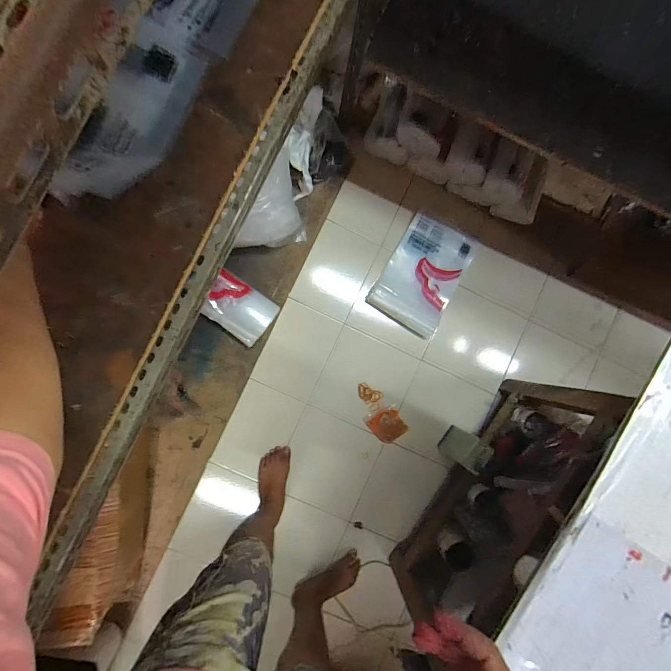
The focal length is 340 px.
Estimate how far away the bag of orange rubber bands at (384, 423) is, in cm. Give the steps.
Edge pixels: (376, 410), (397, 439)
Real size ≈ 12.4 cm
Size in pixels = √((397 - 376)² + (439 - 410)²) = 36 px
Depth = focal length · real size / size in pixels = 340 · 12.4 / 36 = 117.1 cm
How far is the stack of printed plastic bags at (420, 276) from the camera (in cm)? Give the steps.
Edge pixels: (451, 229), (395, 322)
Real size ≈ 38.2 cm
Size in pixels = √((451 - 395)² + (322 - 229)²) = 109 px
Depth = focal length · real size / size in pixels = 340 · 38.2 / 109 = 119.2 cm
